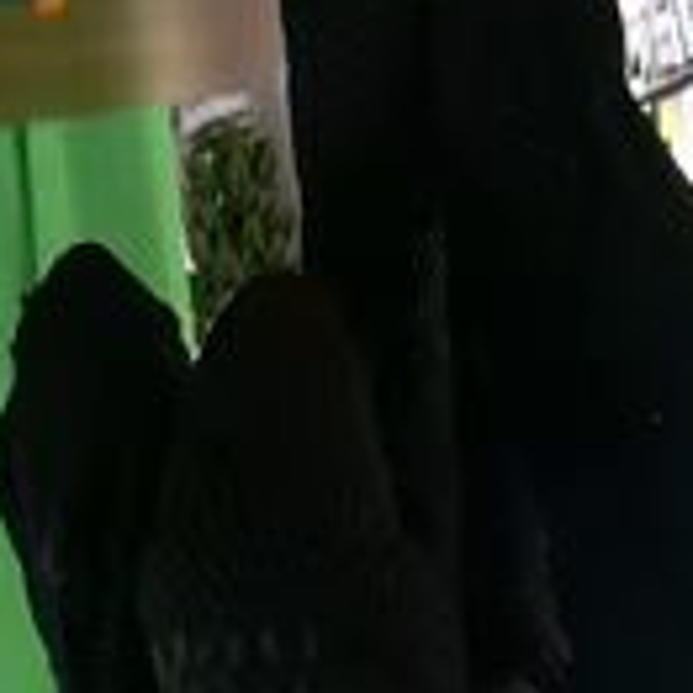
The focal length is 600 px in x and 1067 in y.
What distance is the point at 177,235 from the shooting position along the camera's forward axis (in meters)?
1.301

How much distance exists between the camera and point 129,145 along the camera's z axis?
125.6 centimetres

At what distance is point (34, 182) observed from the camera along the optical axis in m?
1.135

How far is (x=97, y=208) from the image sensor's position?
1220 millimetres

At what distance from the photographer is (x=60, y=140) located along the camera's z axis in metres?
1.187

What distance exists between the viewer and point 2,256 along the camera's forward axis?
1.080 metres
